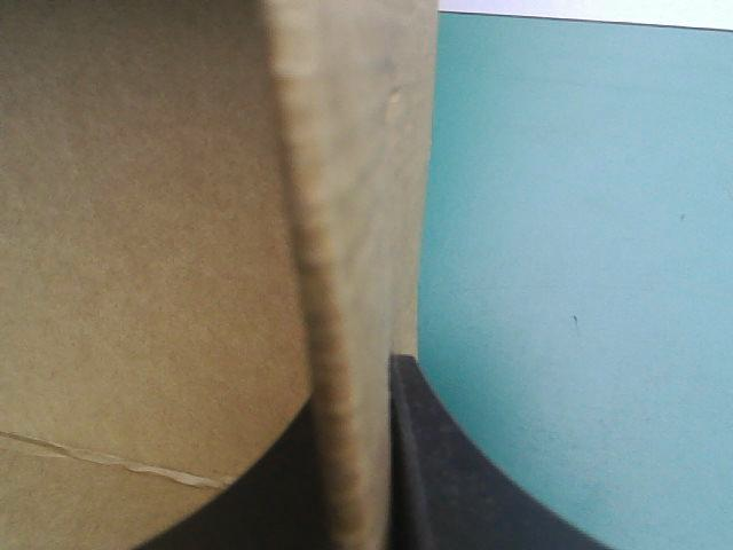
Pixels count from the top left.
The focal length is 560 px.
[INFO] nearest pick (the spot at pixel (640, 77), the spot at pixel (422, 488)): the spot at pixel (422, 488)
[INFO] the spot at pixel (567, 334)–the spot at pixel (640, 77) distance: 0.182 meters
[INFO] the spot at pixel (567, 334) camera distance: 0.326 meters
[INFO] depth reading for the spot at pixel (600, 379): 0.313 meters
